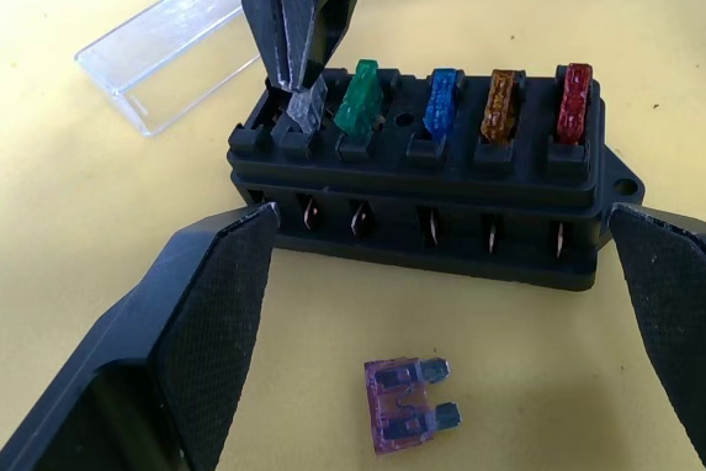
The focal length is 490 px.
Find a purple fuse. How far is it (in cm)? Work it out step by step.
Pixel: (407, 403)
Opposite edges: (405, 359), (419, 444)
Size in the image = sqrt((419 - 405)^2 + (444 - 359)^2) = 86 px
Actual size: about 1.7 cm
Depth = focal length * actual size / size in the image = 490 * 1.7 / 86 = 9.7 cm
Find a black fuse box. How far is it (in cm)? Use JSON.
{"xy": [425, 183], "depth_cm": 11.1}
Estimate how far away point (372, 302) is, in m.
0.12
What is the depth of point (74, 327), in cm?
13.4
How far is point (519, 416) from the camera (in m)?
0.10
